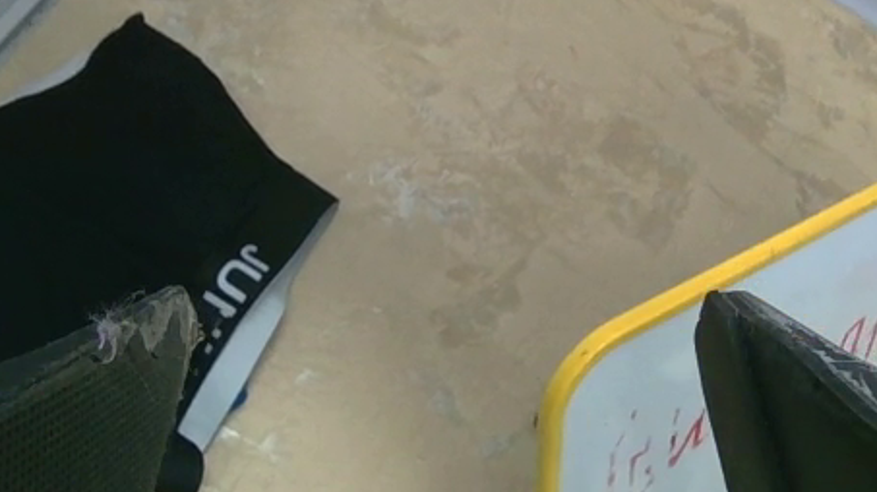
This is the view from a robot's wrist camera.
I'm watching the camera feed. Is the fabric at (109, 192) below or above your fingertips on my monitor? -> The fabric at (109, 192) appears above the fingertips in the picture.
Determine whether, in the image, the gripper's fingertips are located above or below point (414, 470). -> The gripper's fingertips appear above point (414, 470) in the image.
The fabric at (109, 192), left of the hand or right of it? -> Left!
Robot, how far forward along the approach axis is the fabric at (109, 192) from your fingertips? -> 6.9 inches ahead.
